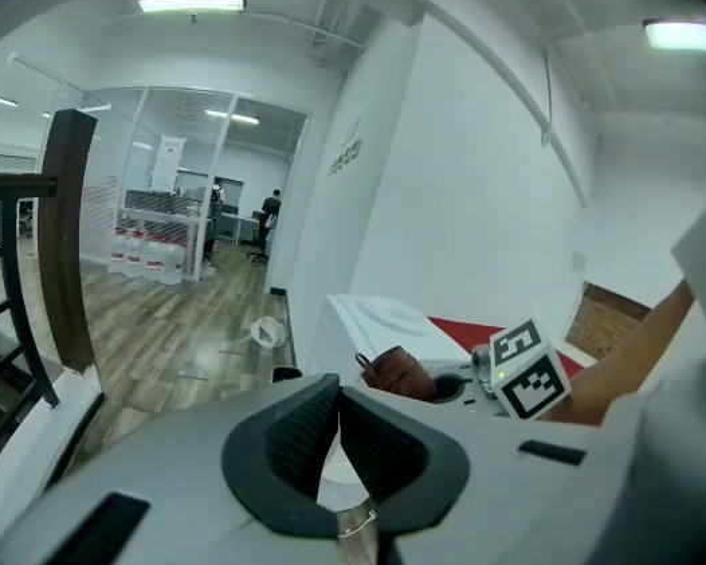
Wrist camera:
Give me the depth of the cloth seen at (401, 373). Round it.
0.2m.
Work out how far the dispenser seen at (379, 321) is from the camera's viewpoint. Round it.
0.4m.
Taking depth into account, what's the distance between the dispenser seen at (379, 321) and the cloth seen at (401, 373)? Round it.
0.2m.
